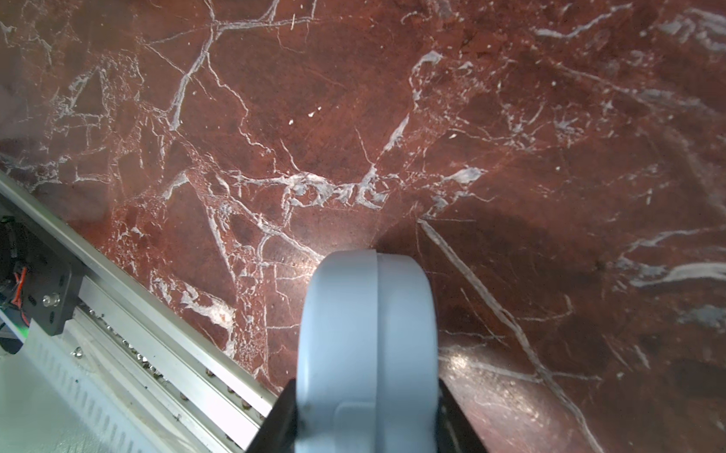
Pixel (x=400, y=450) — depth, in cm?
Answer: Depth: 7.5 cm.
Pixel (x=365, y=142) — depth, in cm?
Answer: Depth: 17.4 cm.
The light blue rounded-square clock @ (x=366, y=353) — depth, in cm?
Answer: Depth: 7.8 cm.
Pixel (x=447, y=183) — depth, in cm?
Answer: Depth: 15.8 cm.
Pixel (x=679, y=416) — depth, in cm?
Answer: Depth: 12.5 cm.
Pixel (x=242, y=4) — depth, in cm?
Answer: Depth: 20.6 cm.
